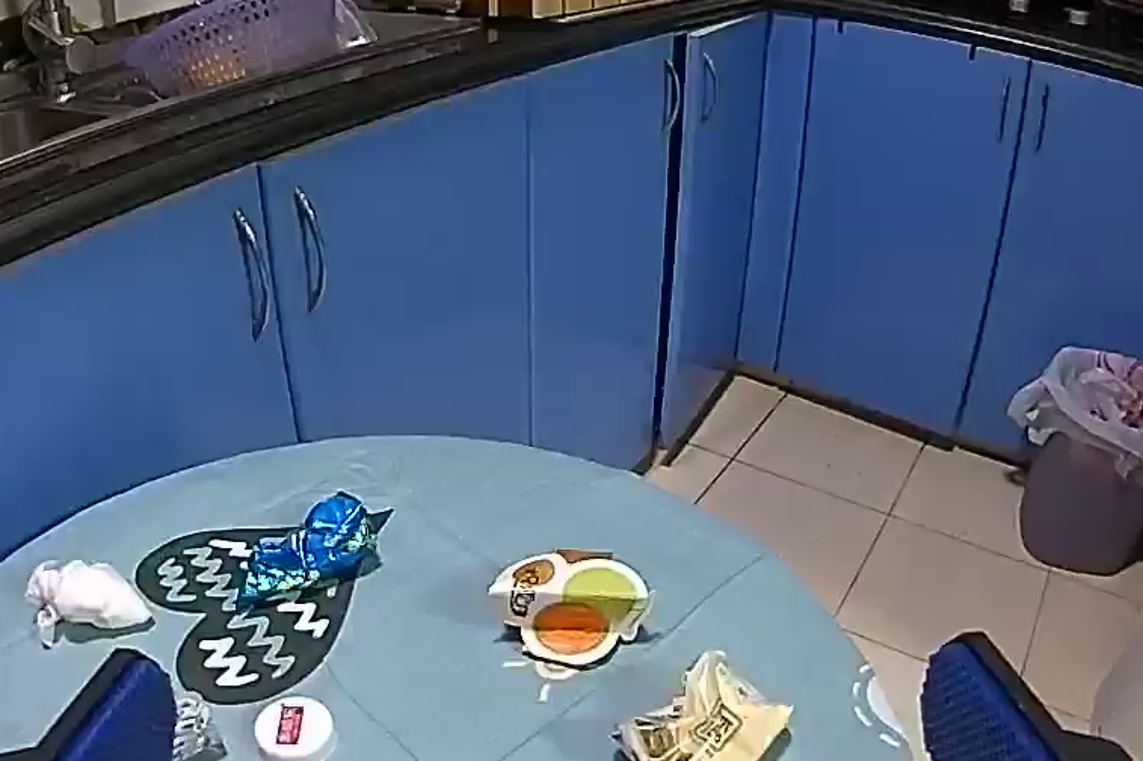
[request] Width across the wrapper at x=576, y=609, please. (in inches) Answer in a sentence.
[reply] The wrapper at x=576, y=609 measures 2.6 inches across.
[request] Let me know the depth of the wrapper at x=576, y=609. (in inches) Answer in a sentence.
[reply] Seen from the camera, the wrapper at x=576, y=609 lies at a depth of 18.0 inches.
[request] distance from camera to the white tissue at x=80, y=588 in inches? Answer in a sentence.
[reply] The camera is separated from the white tissue at x=80, y=588 by 17.7 inches.
